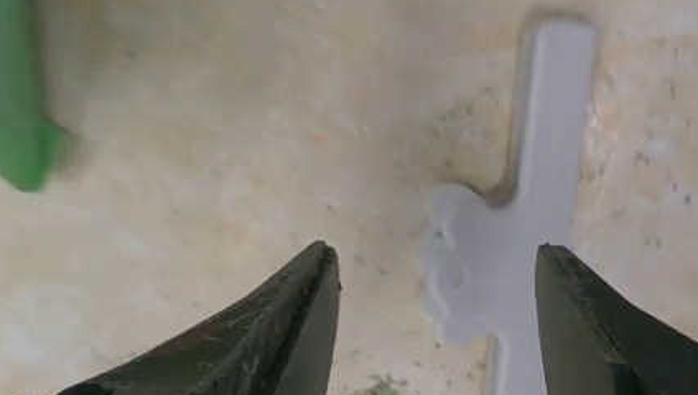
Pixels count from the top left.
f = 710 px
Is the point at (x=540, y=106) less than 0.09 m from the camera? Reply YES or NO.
NO
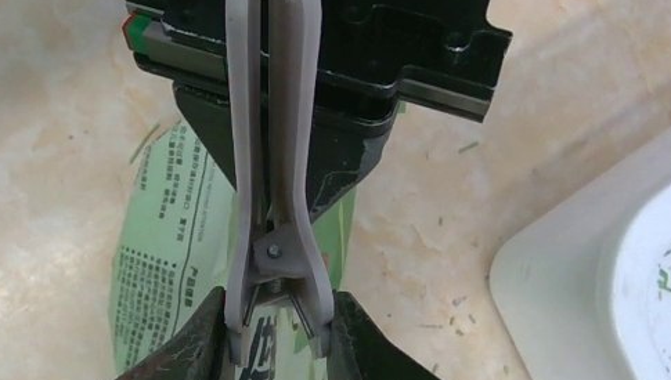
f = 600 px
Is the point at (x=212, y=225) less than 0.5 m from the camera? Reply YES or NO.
YES
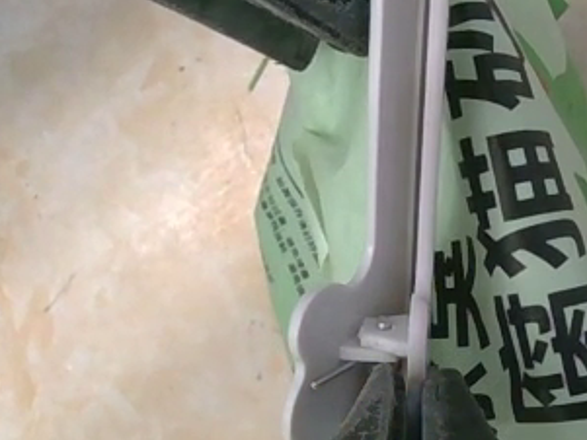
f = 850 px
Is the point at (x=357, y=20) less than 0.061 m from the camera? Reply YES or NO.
NO
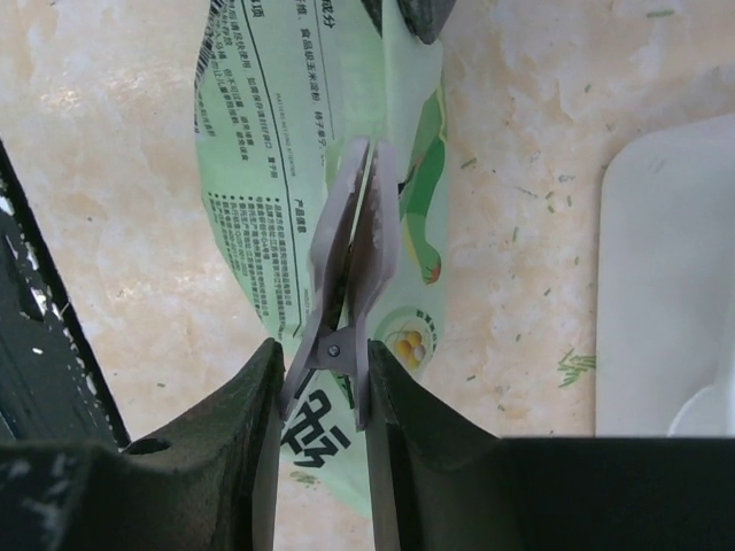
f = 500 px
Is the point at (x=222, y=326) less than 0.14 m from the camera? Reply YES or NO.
NO
